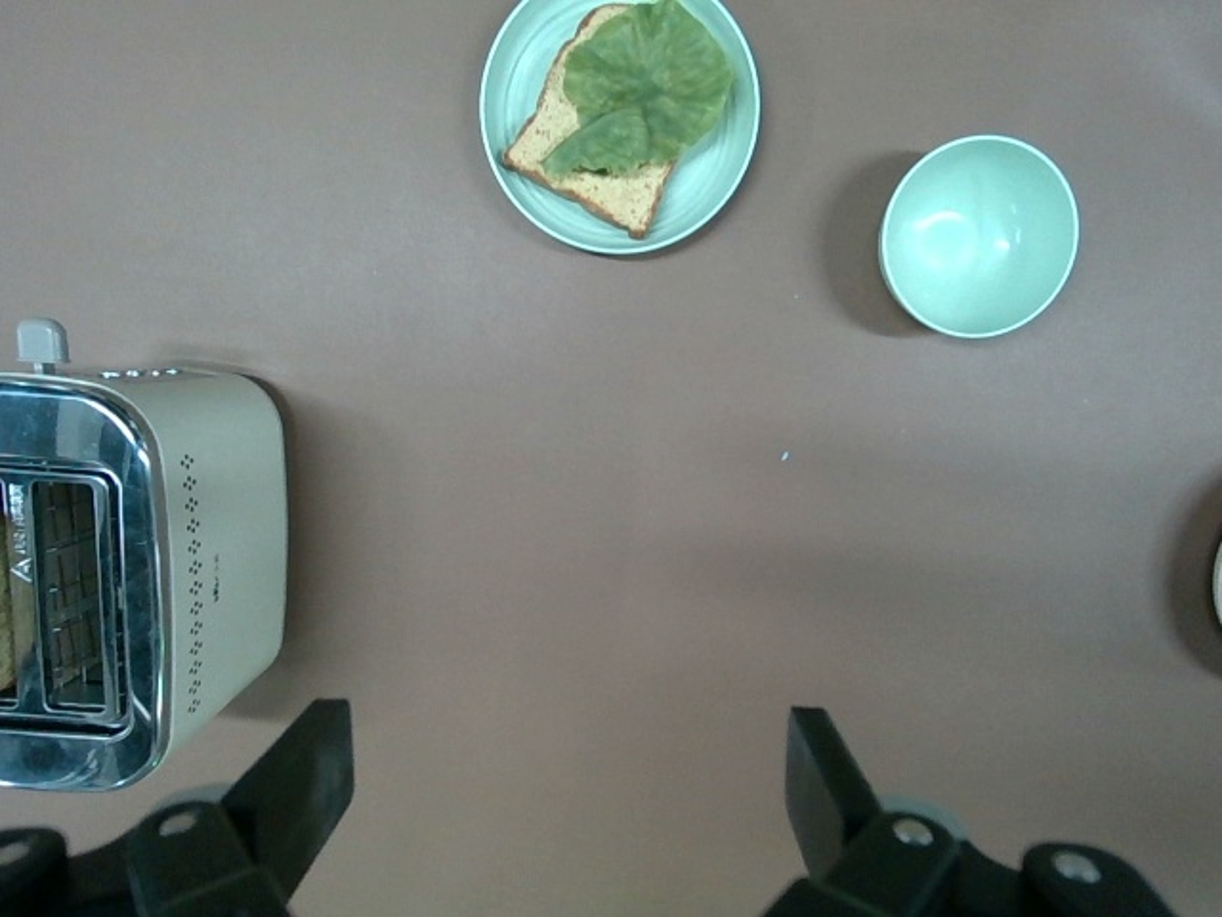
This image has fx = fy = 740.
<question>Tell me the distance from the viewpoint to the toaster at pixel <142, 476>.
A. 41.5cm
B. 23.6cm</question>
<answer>A</answer>
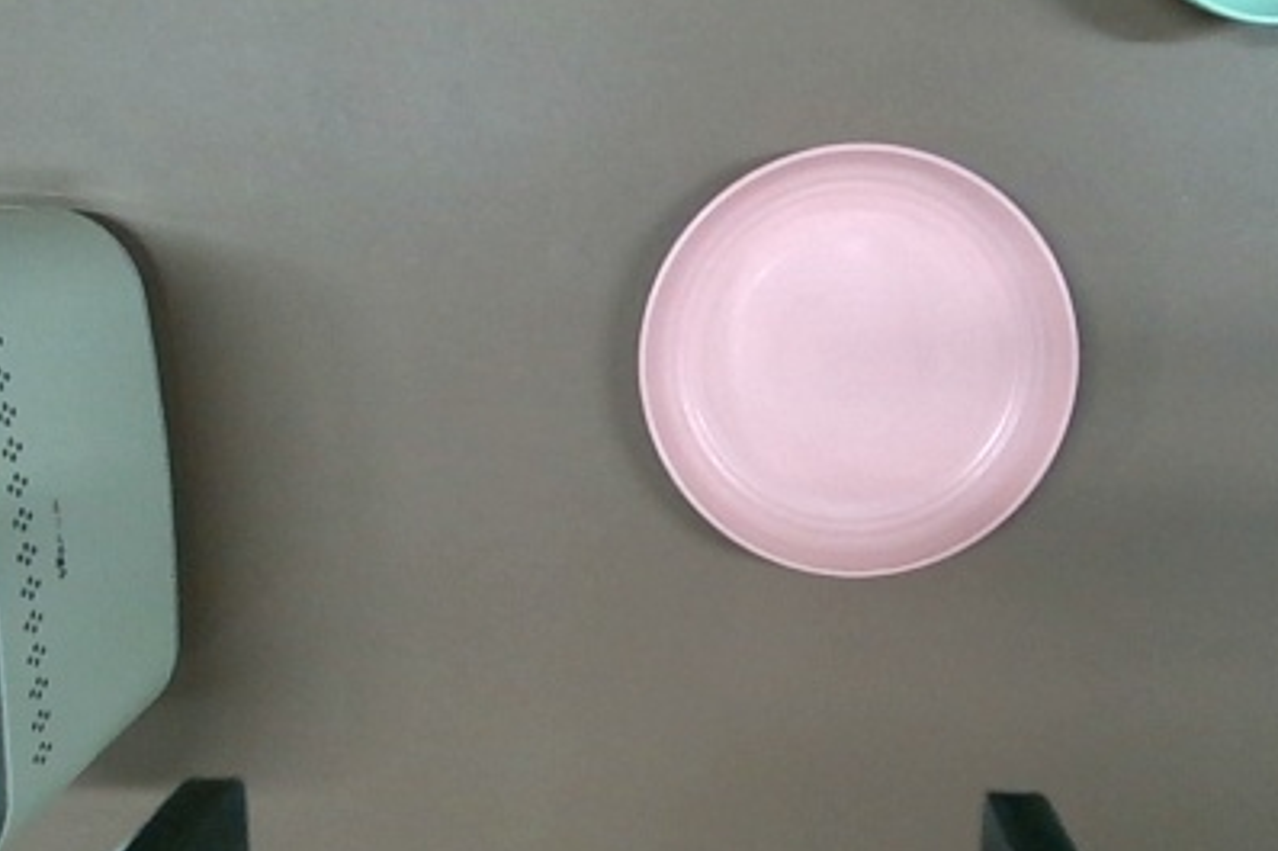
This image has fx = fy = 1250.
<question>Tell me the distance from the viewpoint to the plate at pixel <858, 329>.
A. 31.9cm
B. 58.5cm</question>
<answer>B</answer>
